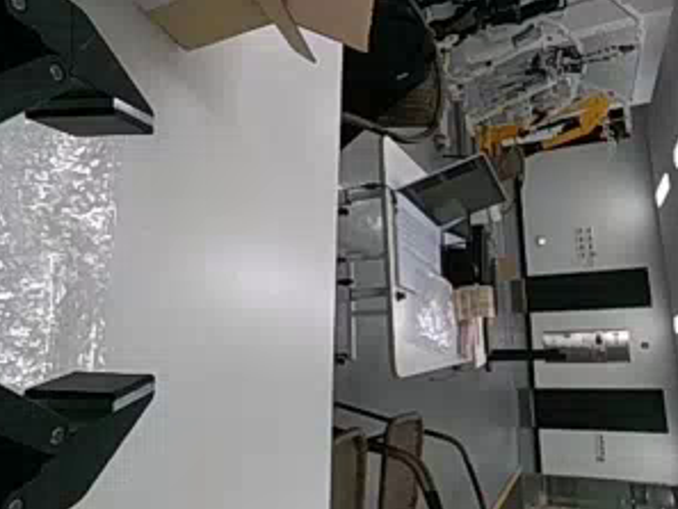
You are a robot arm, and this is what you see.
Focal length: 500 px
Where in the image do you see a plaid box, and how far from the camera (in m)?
not in view
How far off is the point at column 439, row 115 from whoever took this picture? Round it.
1.6 meters
